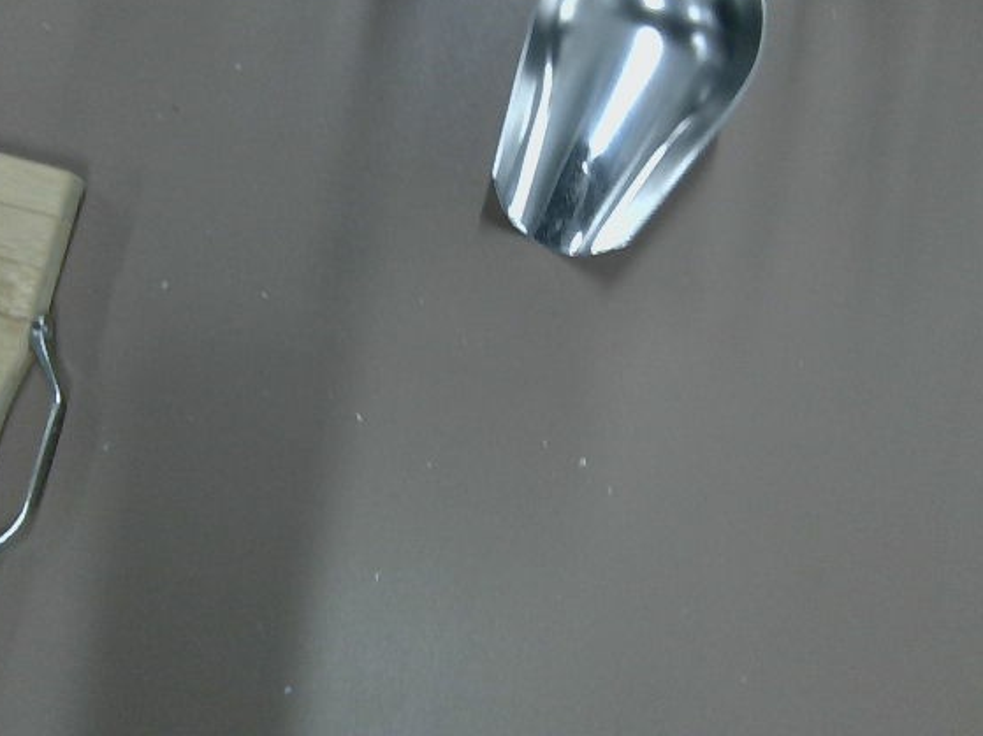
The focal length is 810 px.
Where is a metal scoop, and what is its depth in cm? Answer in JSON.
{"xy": [644, 41], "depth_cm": 36.0}
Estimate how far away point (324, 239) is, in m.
0.367
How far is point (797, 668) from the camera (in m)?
0.370
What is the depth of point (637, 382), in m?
0.374
